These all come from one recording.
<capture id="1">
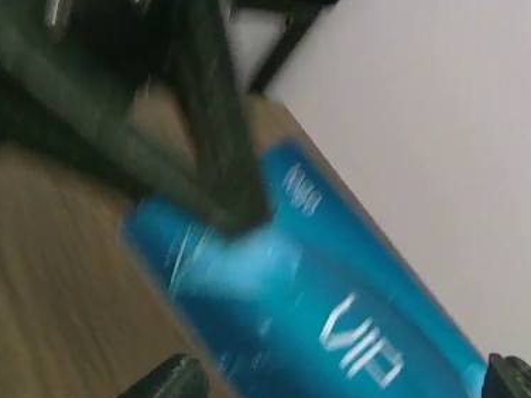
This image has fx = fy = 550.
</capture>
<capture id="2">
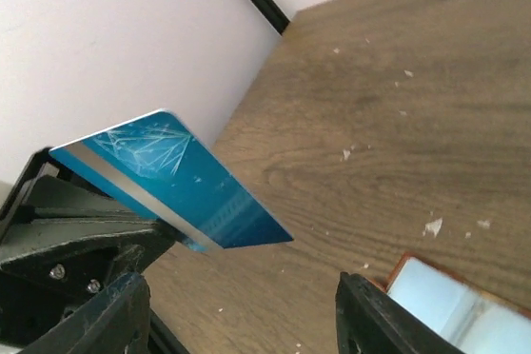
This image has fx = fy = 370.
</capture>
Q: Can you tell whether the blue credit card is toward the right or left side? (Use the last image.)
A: left
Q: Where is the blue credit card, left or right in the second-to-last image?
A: right
